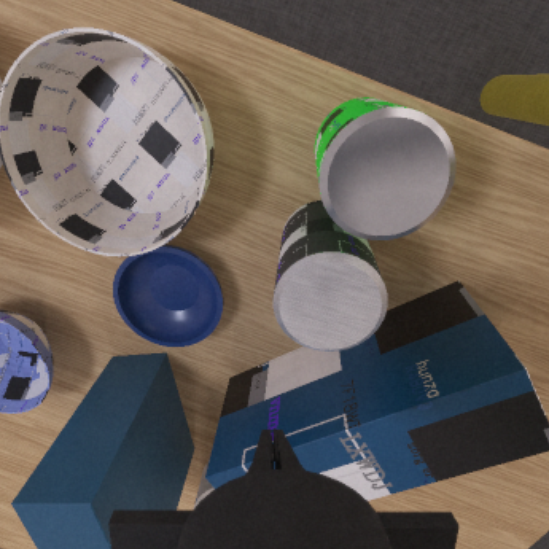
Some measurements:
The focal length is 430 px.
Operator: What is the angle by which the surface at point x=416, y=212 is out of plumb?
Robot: 89 degrees
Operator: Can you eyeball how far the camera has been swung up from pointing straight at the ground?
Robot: 24 degrees
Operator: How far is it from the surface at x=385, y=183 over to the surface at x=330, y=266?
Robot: 5 cm
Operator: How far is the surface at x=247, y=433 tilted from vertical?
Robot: 0 degrees
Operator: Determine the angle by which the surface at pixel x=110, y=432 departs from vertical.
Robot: 0 degrees
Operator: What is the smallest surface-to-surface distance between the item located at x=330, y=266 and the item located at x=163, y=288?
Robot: 6 cm
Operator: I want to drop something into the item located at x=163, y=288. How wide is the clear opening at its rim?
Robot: 9 cm
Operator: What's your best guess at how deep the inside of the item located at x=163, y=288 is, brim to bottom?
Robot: 2 cm
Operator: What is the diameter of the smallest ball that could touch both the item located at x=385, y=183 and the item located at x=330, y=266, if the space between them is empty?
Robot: 1 cm
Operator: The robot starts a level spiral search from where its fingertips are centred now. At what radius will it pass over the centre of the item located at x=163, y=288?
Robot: 11 cm
